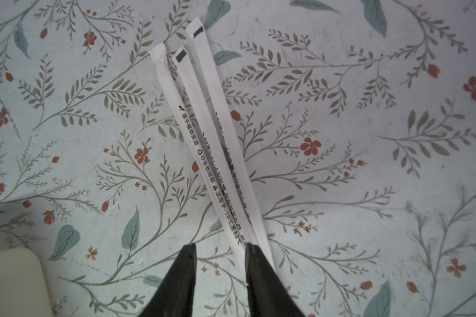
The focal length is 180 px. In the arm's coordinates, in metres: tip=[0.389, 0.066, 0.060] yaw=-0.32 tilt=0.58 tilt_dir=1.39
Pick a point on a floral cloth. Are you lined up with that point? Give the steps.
Floral cloth: pixel (349, 80)
Going straight down, the gripper lands at: (226, 230)
Offset right in the image ≈ 0.100 m
Offset up in the image ≈ 0.112 m
Image right, in the arm's axes = (cos(yaw), sin(yaw)) = (cos(-0.32), sin(-0.32)) = (0.949, -0.315)
Image up, in the arm's axes = (-sin(yaw), cos(yaw)) = (0.315, 0.949)
Move = offset right × image right + offset up × image up = 0.100 × (0.949, -0.315) + 0.112 × (0.315, 0.949) = (0.130, 0.075) m
Target = tip + move = (0.389, 0.066) + (0.130, 0.075) = (0.519, 0.141) m
Distance to move = √(0.130² + 0.075²) = 0.150 m
Lined up (within 0.02 m)? 0.150 ≥ 0.02, so no
